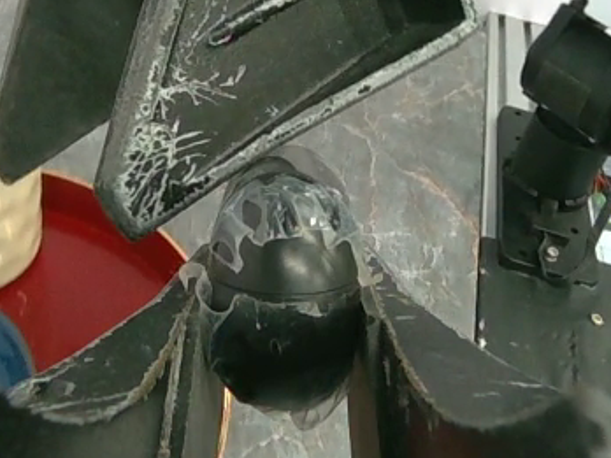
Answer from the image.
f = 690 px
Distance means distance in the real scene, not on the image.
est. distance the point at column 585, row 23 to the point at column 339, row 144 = 199mm
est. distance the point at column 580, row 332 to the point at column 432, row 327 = 384mm
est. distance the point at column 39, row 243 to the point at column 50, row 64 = 241mm
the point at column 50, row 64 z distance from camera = 192mm
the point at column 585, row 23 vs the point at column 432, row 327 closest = the point at column 432, row 327
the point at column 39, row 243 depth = 410mm
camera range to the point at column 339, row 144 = 544mm
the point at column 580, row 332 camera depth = 448mm
